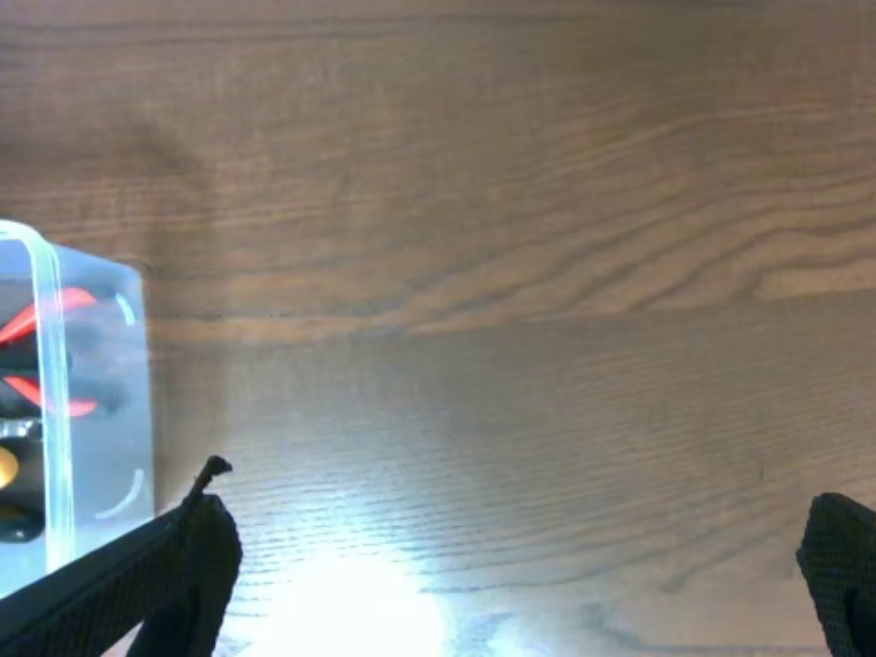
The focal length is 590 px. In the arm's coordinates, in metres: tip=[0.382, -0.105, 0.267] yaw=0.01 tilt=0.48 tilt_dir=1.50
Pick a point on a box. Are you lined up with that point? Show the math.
Box: pixel (48, 389)
Where the gripper would land: (499, 405)
Error right in the image ≈ -0.210 m
Error up in the image ≈ 0.014 m
Image right, in the arm's axes = (cos(yaw), sin(yaw)) = (cos(0.01), sin(0.01)) = (1.000, 0.010)
Image up, in the arm's axes = (-sin(yaw), cos(yaw)) = (-0.010, 1.000)
Move = error right × image right + error up × image up = -0.210 × (1.000, 0.010) + 0.014 × (-0.010, 1.000) = (-0.210, 0.012) m
Goal = tip + move = (0.382, -0.105) + (-0.210, 0.012) = (0.172, -0.093) m
Length of the move = √((-0.210)² + 0.012²) = 0.210 m
Lined up (within 0.02 m)? 0.210 ≥ 0.02, so no
